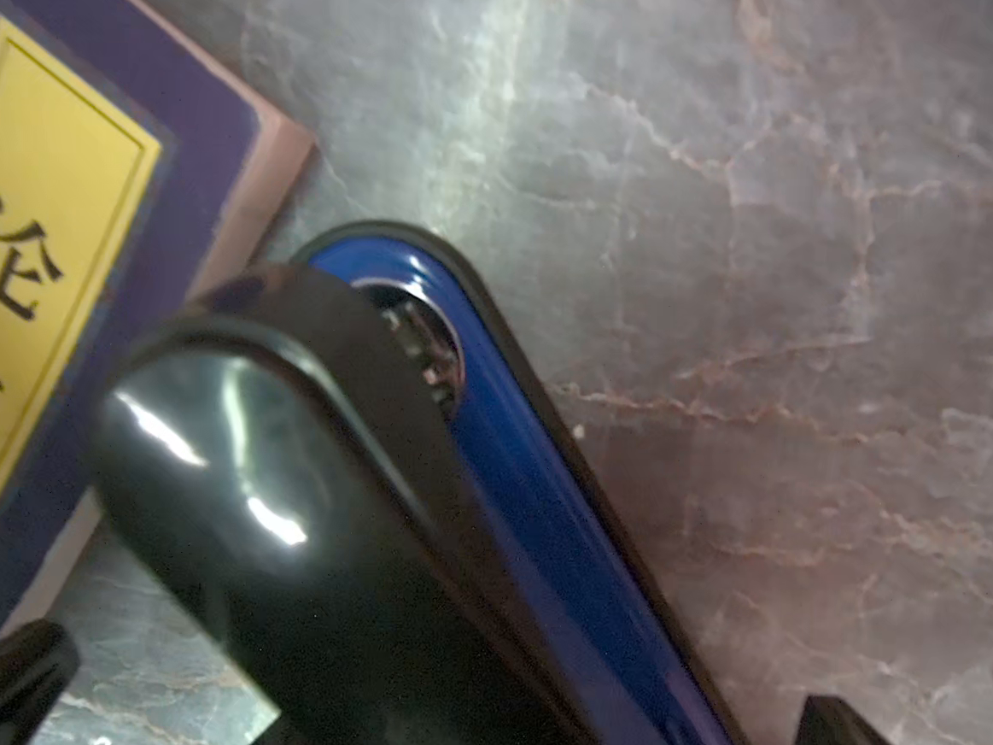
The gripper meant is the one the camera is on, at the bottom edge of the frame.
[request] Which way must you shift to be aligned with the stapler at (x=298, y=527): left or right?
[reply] The stapler at (x=298, y=527)? left.
